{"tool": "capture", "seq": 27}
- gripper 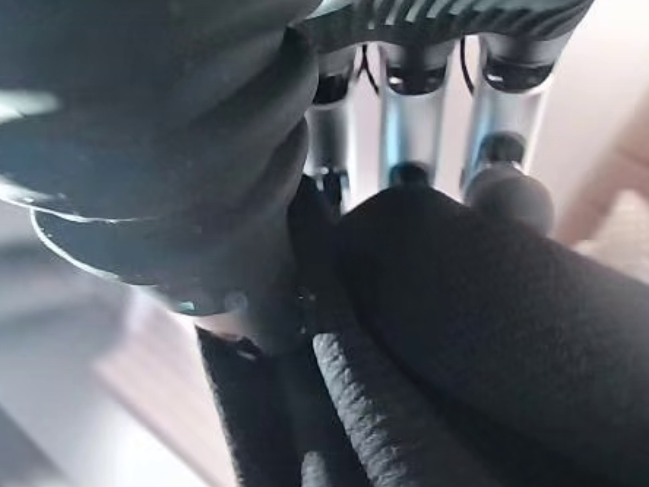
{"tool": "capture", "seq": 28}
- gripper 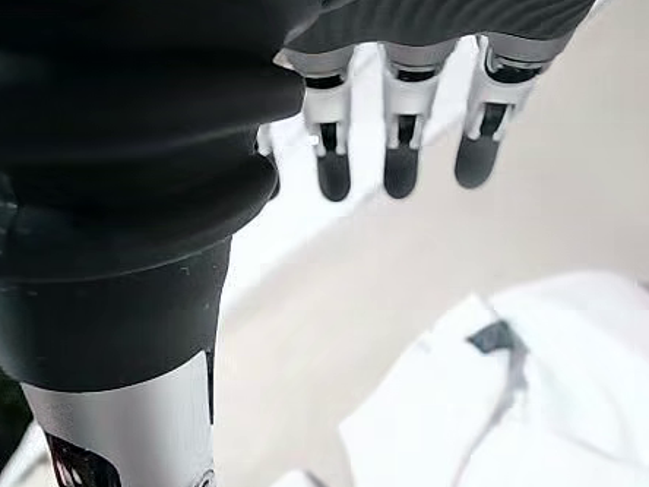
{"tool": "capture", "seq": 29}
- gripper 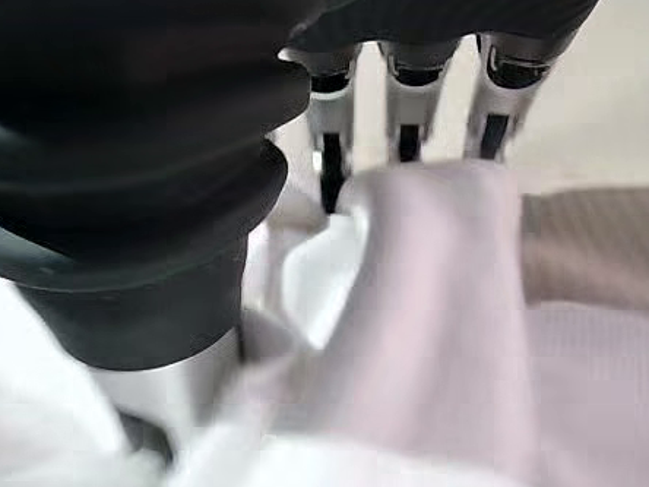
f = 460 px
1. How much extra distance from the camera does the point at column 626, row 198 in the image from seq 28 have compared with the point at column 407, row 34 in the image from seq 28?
12.5 centimetres
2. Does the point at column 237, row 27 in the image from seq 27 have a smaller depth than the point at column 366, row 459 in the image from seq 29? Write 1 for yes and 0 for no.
1
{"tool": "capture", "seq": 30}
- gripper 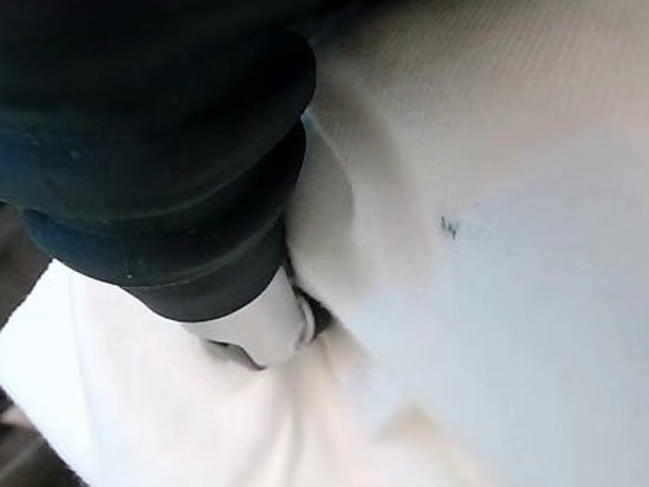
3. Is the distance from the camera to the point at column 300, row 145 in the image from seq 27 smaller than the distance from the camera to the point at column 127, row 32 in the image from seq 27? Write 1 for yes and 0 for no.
0
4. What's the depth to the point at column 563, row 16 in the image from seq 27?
8.6 centimetres
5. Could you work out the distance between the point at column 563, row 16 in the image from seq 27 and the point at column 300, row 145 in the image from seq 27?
5.2 centimetres
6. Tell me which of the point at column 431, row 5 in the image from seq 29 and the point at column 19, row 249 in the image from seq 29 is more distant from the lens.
the point at column 431, row 5 in the image from seq 29
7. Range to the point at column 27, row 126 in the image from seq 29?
4.4 centimetres
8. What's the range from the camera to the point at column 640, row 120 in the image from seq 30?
6.8 centimetres
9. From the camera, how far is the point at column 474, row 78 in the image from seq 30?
7.2 centimetres
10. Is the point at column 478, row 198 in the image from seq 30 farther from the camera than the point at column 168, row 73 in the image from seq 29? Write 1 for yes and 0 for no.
1
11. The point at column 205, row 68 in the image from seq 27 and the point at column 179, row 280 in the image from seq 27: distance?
3.1 centimetres
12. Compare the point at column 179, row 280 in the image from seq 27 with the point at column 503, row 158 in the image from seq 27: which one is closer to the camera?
the point at column 179, row 280 in the image from seq 27
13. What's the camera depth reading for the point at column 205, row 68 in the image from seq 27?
5.4 centimetres
